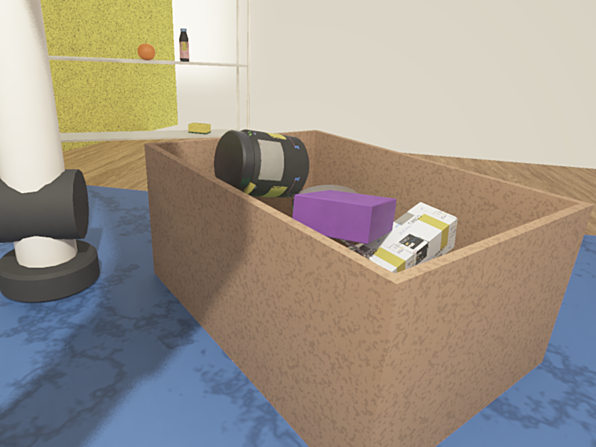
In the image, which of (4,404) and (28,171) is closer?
(4,404)

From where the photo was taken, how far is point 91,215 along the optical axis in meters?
0.735

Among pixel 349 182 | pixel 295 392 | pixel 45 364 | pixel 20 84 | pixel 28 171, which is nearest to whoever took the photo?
pixel 295 392

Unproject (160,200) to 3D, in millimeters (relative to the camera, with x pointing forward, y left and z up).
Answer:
(495, 157, 26)

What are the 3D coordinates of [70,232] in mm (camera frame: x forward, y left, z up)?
(482, 253, -10)

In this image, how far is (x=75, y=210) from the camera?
479 millimetres

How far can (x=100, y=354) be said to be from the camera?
1.362 ft

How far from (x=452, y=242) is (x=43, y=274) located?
0.443 meters

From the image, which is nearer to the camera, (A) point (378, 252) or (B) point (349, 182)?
(A) point (378, 252)

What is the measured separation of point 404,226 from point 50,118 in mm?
384

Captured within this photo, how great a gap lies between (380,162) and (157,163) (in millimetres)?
271

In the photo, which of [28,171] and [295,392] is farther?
[28,171]

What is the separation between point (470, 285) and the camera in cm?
28.2

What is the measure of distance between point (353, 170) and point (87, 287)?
1.206 ft

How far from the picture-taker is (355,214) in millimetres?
356

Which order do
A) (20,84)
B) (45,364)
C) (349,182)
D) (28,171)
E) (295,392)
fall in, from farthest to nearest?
(349,182) → (28,171) → (20,84) → (45,364) → (295,392)

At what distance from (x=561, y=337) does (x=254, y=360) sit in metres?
0.347

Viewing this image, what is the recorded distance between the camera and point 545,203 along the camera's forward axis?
15.83 inches

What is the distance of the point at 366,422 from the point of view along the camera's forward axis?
270 mm

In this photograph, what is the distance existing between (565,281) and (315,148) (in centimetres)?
37.3

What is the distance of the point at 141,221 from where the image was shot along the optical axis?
28.47 inches

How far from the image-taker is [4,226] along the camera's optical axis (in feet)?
1.506

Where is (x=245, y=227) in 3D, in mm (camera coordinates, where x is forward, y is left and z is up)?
(347, 42, -3)
